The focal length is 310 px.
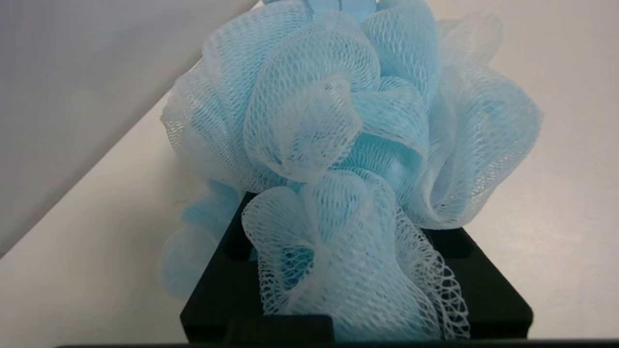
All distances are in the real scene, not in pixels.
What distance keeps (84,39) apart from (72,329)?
0.498ft

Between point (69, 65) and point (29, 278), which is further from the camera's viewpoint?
point (29, 278)

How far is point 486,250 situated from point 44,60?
223mm

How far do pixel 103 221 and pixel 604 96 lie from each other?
281mm

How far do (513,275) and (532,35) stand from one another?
0.428ft

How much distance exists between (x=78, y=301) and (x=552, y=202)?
0.256 metres

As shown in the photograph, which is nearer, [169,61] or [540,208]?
[540,208]

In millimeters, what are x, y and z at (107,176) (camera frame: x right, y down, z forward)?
(-118, 3, 184)

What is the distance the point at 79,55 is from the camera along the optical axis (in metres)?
0.145

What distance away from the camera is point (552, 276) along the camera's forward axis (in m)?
0.145

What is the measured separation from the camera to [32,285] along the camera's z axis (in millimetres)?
175

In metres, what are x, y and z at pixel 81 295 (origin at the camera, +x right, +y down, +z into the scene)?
(-0.126, 0.069, 0.173)

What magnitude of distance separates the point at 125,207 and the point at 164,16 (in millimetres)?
109

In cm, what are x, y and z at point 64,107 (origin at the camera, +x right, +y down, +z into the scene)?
(-12.1, -3.2, 15.5)

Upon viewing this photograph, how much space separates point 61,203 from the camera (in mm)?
182

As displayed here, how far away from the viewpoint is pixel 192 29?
181mm

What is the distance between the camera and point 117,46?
0.513ft

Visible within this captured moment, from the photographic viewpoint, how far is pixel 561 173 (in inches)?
6.09

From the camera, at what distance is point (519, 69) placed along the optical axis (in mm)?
168

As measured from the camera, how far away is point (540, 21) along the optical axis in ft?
0.567
